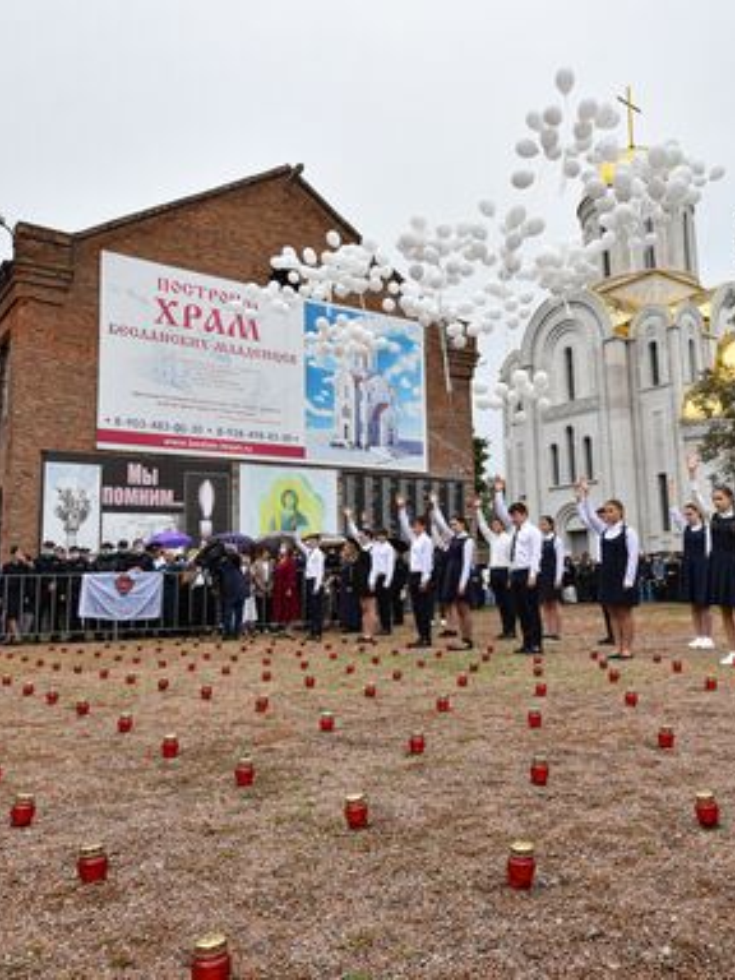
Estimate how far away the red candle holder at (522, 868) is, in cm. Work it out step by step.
Opposite edges: (521, 841), (521, 890)
Physical size: about 18.7 cm
Apparent size = 890 - 841 = 49 px
Focal length: about 840 px
Distance = focal length * physical size / apparent size = 840 * 18.7 / 49 = 320.6 cm
